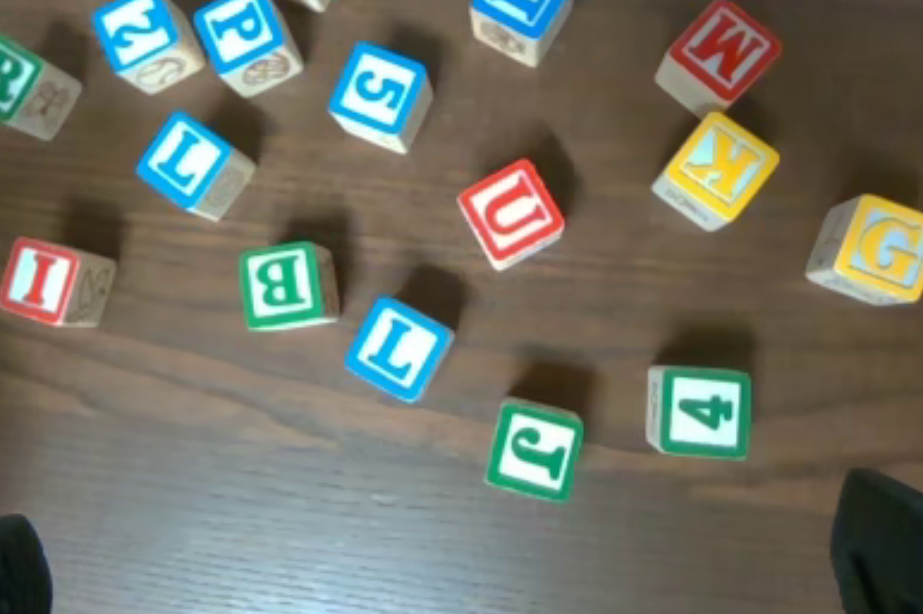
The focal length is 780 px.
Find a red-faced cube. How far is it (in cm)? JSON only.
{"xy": [508, 206], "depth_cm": 28.8}
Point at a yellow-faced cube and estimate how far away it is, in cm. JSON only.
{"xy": [720, 168], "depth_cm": 27.9}
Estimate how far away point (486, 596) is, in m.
0.31
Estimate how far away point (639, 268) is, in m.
0.31
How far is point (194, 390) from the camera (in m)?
0.33
